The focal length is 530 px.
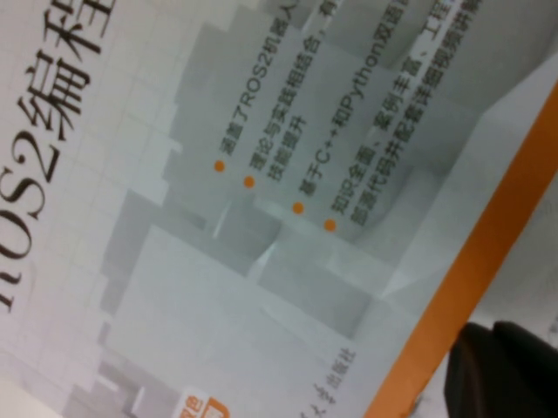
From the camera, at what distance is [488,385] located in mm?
88

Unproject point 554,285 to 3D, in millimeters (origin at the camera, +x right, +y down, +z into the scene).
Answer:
(73, 17, 140)

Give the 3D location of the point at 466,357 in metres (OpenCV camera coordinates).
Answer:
(0.037, 0.027, 0.104)

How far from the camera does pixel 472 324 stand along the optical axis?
0.113m

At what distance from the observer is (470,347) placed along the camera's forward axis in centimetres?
10.3

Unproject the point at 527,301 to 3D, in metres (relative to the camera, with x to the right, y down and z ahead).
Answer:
(0.067, 0.022, 0.143)

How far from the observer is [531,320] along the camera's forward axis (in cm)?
14.3

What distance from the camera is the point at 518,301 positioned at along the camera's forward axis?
0.143 metres

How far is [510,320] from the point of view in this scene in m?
0.144

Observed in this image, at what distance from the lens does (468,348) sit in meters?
0.103

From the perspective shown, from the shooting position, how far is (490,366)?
0.308 ft

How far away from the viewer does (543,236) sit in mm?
139
